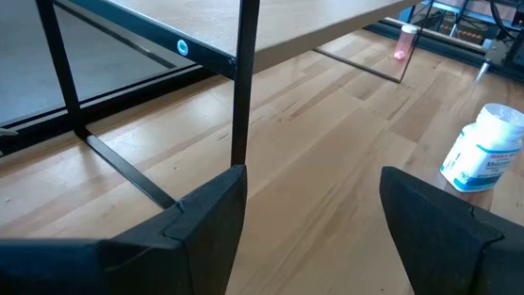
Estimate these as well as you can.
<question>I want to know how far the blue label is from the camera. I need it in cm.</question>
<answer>about 27.1cm</answer>
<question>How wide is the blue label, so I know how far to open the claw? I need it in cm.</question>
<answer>about 5.2cm</answer>
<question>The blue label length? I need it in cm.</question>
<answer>about 9.1cm</answer>
